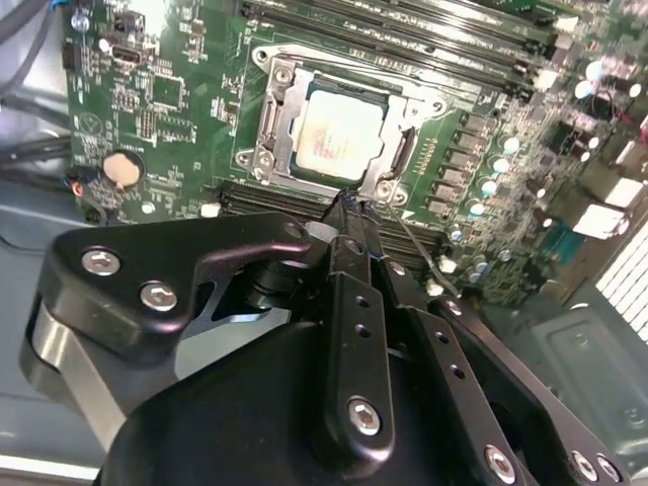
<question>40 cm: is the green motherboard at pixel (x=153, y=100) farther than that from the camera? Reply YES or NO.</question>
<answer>NO</answer>
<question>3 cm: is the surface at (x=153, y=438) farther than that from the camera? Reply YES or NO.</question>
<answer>YES</answer>
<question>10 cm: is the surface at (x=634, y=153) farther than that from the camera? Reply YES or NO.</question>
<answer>YES</answer>
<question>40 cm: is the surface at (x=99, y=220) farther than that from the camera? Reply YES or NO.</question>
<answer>NO</answer>
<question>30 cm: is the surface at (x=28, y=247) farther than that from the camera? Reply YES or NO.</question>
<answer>NO</answer>
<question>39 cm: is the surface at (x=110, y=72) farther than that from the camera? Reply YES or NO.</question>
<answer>NO</answer>
